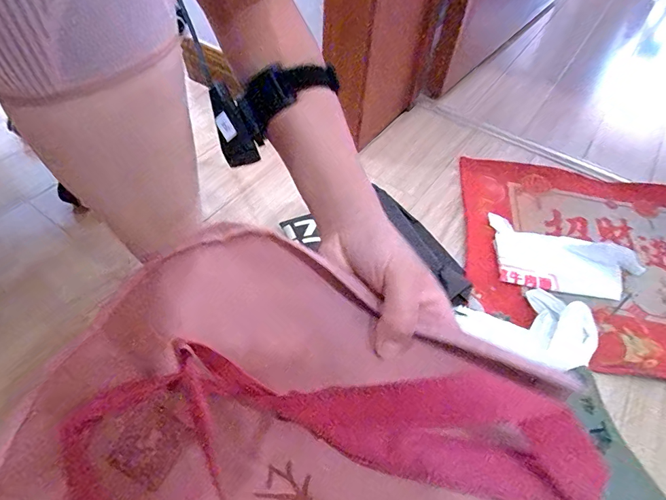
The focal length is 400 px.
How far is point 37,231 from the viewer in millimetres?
755

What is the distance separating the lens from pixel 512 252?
605 mm

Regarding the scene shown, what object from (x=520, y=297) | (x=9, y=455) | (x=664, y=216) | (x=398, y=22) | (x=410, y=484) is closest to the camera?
(x=410, y=484)

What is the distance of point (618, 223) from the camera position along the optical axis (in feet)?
2.210

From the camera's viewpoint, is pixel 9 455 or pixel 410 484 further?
pixel 9 455

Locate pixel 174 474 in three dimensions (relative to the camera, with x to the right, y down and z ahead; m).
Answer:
(-0.088, 0.125, 0.221)

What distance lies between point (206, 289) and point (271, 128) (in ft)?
0.476

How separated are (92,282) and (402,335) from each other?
21.10 inches

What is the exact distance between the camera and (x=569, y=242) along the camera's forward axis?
62.5cm

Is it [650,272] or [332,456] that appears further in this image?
[650,272]

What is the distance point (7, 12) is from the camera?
17.2 centimetres

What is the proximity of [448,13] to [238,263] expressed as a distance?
26.96 inches

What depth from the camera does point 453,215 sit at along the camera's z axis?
0.671 m

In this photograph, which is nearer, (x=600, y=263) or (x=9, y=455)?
(x=9, y=455)

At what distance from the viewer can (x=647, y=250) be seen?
25.35 inches

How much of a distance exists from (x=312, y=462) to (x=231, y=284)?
0.444ft

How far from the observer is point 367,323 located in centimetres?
28.4

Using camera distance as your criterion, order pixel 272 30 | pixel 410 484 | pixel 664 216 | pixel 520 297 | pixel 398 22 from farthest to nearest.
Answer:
1. pixel 398 22
2. pixel 664 216
3. pixel 520 297
4. pixel 272 30
5. pixel 410 484

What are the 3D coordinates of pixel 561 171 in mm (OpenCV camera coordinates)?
(433, -148, 751)

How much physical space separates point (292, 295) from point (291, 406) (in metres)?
0.095

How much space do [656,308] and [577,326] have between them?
0.152 meters

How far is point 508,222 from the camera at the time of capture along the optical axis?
26.08 inches

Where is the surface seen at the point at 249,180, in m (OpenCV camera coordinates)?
(-0.142, -0.118, 0.673)
